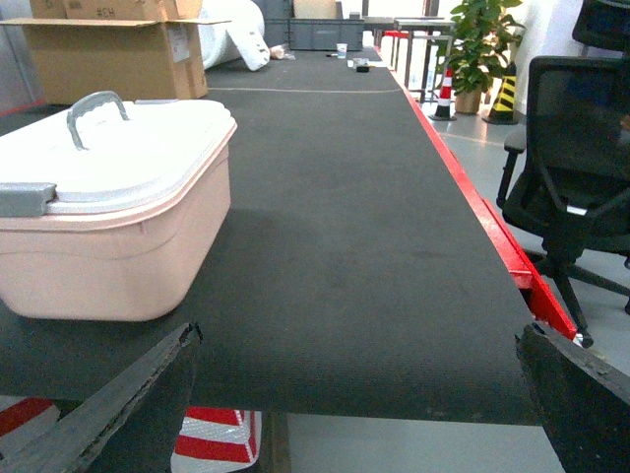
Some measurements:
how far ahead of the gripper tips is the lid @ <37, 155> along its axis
About 30.6cm along the axis.
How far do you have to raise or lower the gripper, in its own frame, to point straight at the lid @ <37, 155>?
It's 4.9cm down.
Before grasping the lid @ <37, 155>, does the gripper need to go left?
yes
